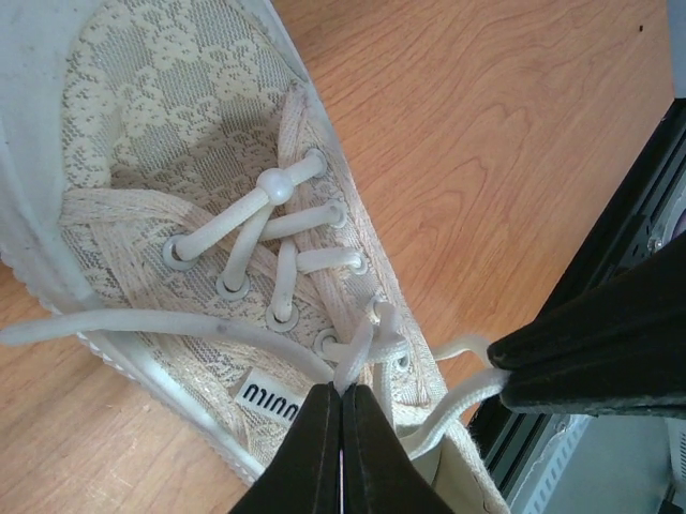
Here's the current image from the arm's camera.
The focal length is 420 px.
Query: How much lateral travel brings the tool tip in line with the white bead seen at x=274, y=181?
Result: 1.7 centimetres left
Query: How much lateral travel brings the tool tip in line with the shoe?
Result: 4.0 centimetres left
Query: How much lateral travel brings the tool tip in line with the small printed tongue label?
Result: 2.2 centimetres left
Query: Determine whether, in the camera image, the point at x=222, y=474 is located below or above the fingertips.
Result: below
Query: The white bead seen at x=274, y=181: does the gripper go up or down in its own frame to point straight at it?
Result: up
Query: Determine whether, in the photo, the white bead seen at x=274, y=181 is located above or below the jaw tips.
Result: above
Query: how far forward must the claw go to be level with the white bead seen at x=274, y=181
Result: ~3.4 centimetres
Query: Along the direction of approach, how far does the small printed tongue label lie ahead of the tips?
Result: ~1.7 centimetres
